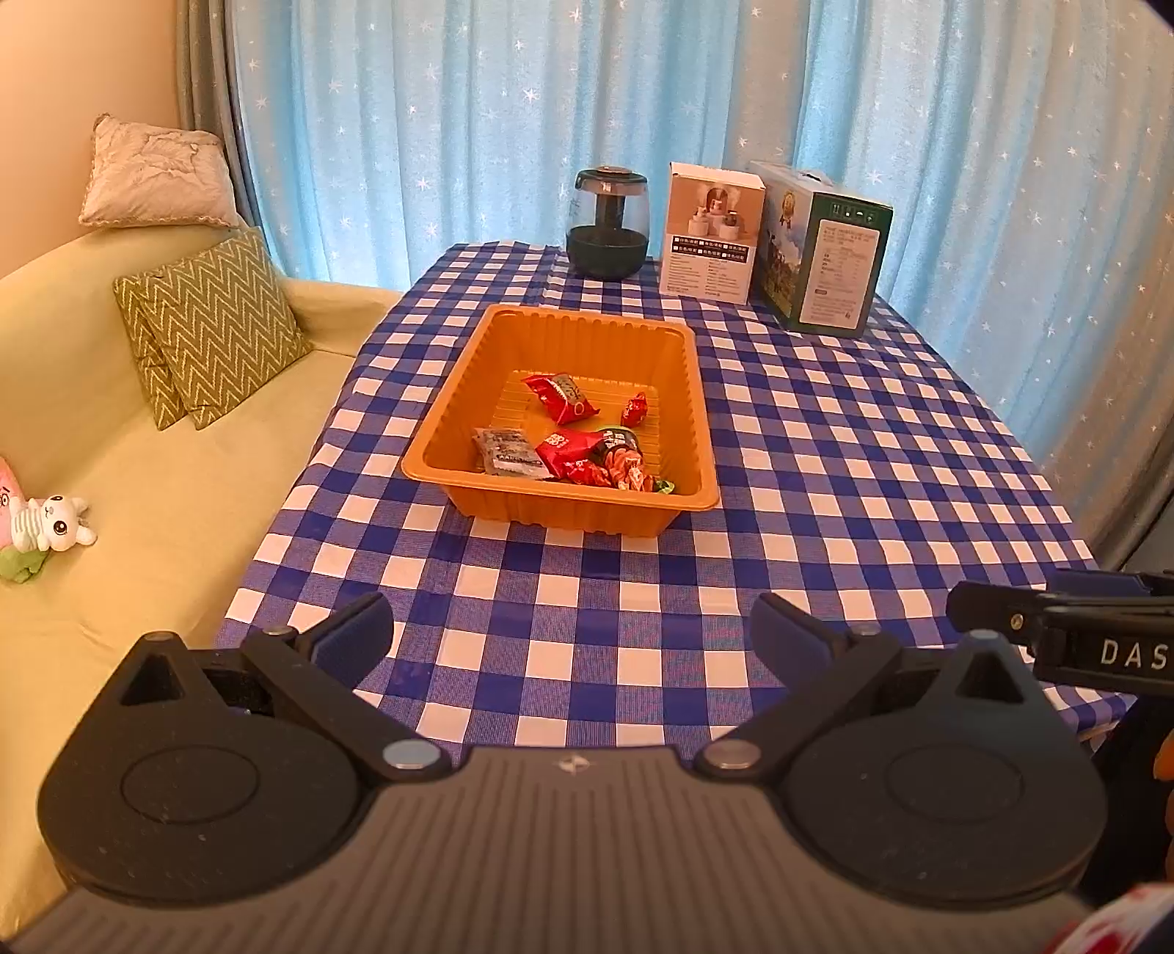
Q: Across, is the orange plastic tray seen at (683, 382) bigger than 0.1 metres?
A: yes
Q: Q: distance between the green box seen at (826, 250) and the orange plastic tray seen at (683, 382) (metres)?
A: around 0.343 metres
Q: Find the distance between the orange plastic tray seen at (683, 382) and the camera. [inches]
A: around 19.0 inches
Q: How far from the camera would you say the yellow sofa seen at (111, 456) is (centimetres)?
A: around 91.2 centimetres
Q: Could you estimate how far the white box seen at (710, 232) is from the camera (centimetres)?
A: around 70.8 centimetres
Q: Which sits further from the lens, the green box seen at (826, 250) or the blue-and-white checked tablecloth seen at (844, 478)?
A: the green box
